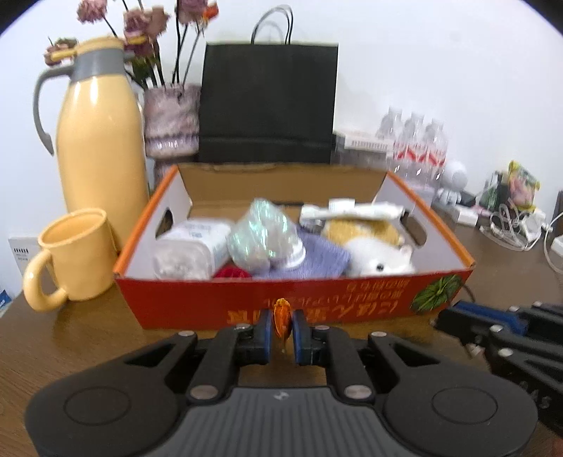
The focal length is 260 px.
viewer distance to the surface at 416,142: 20 in
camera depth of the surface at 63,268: 8 in
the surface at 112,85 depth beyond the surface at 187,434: 7 in
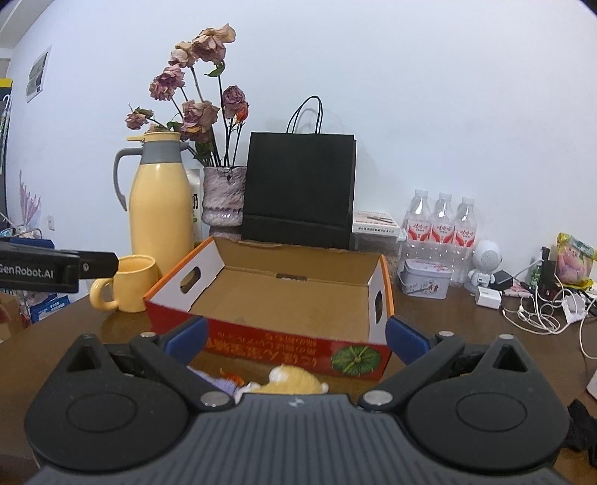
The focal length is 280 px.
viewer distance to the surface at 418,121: 23 in
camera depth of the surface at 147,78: 29 in
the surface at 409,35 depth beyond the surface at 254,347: 8 in
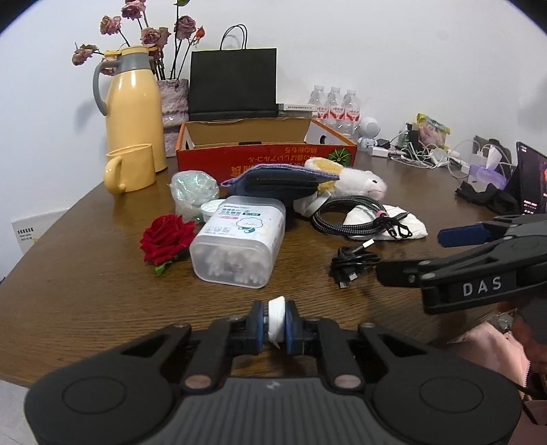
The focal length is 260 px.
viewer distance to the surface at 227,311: 7 in
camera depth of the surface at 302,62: 27 in
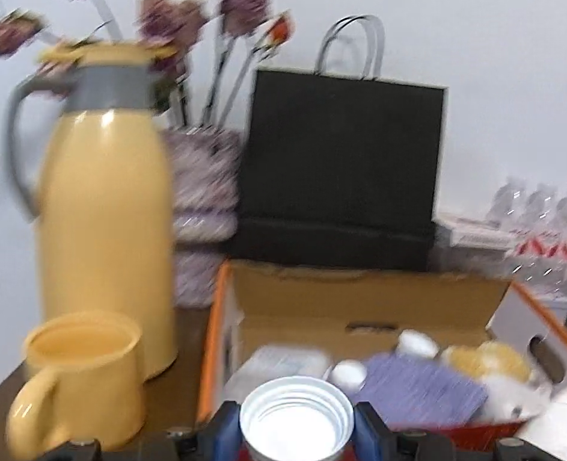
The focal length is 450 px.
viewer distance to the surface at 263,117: 22 in
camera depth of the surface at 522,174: 26 in
